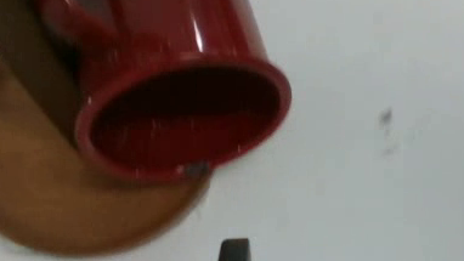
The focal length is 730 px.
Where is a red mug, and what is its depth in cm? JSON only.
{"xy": [182, 89], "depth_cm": 40.5}
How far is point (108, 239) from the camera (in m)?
0.40
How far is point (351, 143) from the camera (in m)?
0.43
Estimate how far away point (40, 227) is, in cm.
39.6
